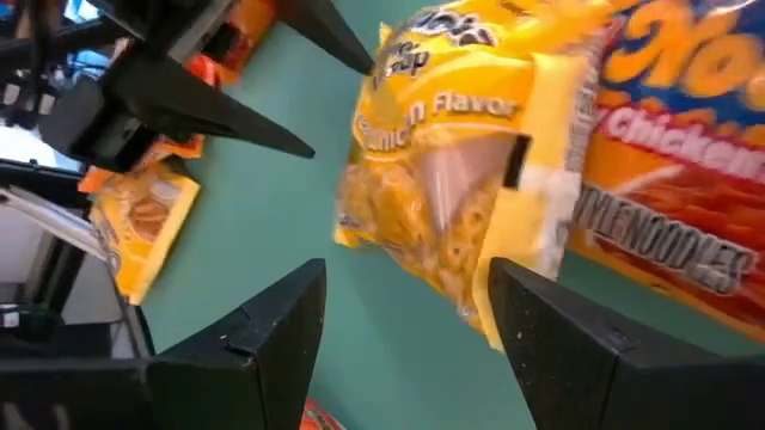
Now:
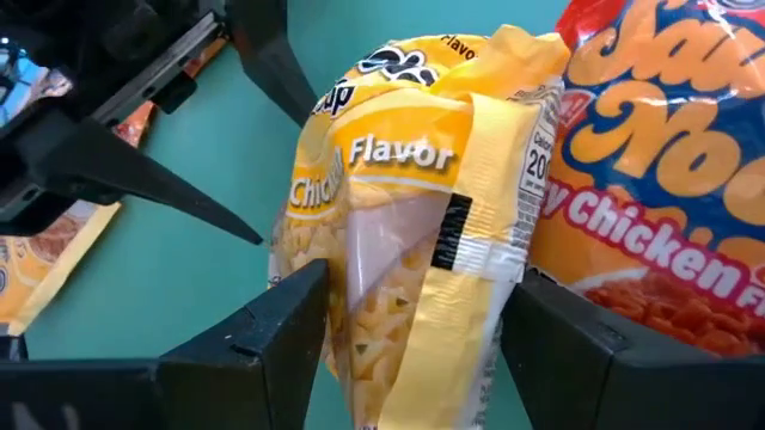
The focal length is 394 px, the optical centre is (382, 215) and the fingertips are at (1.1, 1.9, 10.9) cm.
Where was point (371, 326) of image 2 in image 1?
[459, 235]
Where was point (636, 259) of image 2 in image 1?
[671, 159]
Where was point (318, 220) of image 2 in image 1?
[394, 161]
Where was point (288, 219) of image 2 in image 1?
[366, 161]
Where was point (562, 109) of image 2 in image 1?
[601, 47]
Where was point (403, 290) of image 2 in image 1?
[479, 208]
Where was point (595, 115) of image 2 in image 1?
[627, 37]
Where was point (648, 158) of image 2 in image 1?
[677, 68]
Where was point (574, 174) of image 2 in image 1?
[611, 94]
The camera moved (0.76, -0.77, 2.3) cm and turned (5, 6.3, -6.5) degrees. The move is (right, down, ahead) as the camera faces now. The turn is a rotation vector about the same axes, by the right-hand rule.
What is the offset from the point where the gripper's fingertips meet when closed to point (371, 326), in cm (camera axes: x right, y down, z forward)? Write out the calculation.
In image 1: (459, 235)
Lens distortion: small
Without the rotation = (459, 235) rotated by (-5, -6.3, 6.5) degrees = (411, 275)
Shift in y = 275 - 326 = -51 px
Pixels from centre = 275 - 215 = 60 px
Depth = (focal length * move down - pixels from centre * move ahead) / shift = (394 * (-0.77) - 60 * 2.3) / (-51) = (-303.38 - 138) / (-51) = -441.38 / (-51) = 8.7 cm
Right of the camera = (x - centre x) * depth / focal length = (371 - 382) * 8.7 / 394 = -0.2 cm
Down from the camera = (y - centre y) * depth / focal length = (326 - 215) * 8.7 / 394 = 2.5 cm
Offset = (right, down, depth) - fingertips = (-0.2, 2.5, 8.7) - (1.1, 1.9, 10.9) = (-1.3, 0.6, -2.2) cm
If I closed now, would that point be between the fingertips? yes
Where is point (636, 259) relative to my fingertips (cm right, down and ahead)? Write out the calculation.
In image 1: (671, 159)
Lens distortion: small
Without the rotation = (671, 159) rotated by (-5, -6.3, 6.5) degrees = (610, 225)
Shift in y = 225 - 259 = -34 px
Pixels from centre = 225 - 215 = 10 px
Depth = (focal length * move down - pixels from centre * move ahead) / shift = (394 * (-0.77) - 10 * 2.3) / (-34) = (-303.38 - 23) / (-34) = -326.38 / (-34) = 9.6 cm
Right of the camera = (x - centre x) * depth / focal length = (636 - 382) * 9.6 / 394 = 6.2 cm
Down from the camera = (y - centre y) * depth / focal length = (259 - 215) * 9.6 / 394 = 1.1 cm
Offset = (right, down, depth) - fingertips = (6.2, 1.1, 9.6) - (1.1, 1.9, 10.9) = (5.1, -0.8, -1.3) cm
If I closed now, would that point be between the fingertips? no
